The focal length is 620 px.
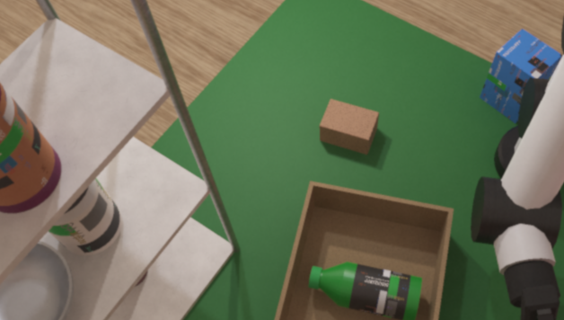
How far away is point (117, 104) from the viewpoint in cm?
54.6

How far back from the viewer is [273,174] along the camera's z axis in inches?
38.24

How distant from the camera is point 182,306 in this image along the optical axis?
2.864 feet

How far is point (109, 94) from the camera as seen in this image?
0.552m

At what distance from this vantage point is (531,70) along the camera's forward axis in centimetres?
88.7

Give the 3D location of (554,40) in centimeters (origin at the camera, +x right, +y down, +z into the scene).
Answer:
(80.3, -35.0, 183.0)

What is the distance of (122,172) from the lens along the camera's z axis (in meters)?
0.748

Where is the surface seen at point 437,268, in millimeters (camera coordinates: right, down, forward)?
(212, 147, 842)

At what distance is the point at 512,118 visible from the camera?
97.9 centimetres

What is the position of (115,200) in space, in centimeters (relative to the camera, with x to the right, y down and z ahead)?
(-19.5, 4.7, 73.1)

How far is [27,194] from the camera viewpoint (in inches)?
19.16

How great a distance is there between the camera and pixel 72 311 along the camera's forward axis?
0.671m
